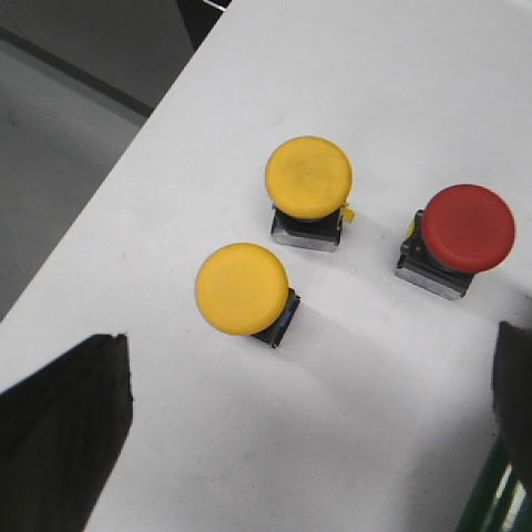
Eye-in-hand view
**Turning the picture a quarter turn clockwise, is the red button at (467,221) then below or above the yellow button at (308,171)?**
below

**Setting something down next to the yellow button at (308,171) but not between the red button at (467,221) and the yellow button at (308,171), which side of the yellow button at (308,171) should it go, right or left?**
left

